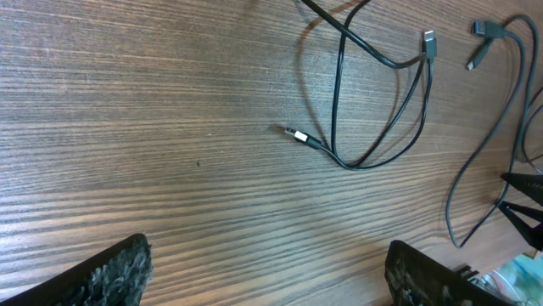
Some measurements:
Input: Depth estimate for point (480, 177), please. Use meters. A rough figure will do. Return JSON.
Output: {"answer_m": 0.40}
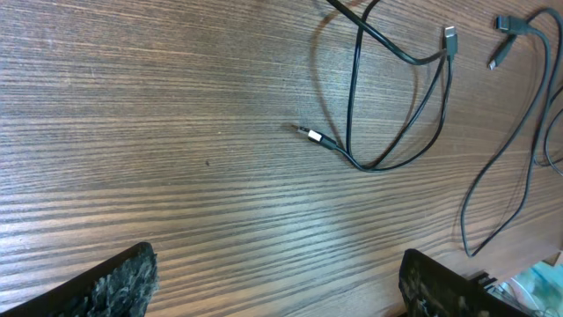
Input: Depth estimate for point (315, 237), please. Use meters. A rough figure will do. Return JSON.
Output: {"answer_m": 0.25}
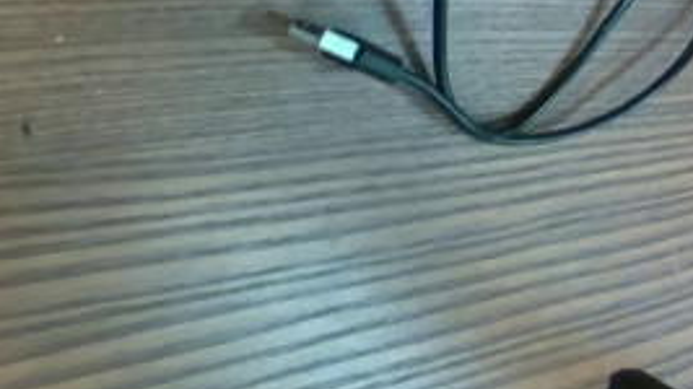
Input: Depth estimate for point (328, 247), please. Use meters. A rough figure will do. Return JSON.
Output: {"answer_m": 0.24}
